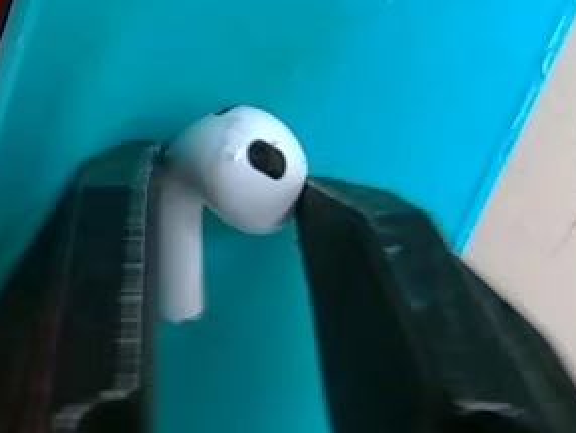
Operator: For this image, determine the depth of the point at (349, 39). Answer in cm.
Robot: 11.1 cm.
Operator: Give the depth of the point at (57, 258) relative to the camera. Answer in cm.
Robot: 7.0 cm.
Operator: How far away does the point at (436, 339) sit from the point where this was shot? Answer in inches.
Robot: 2.8 in.
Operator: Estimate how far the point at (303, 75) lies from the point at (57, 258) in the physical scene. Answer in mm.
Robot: 52 mm.
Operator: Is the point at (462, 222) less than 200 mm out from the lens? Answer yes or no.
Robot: Yes.
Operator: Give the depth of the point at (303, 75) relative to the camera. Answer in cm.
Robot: 11.0 cm.
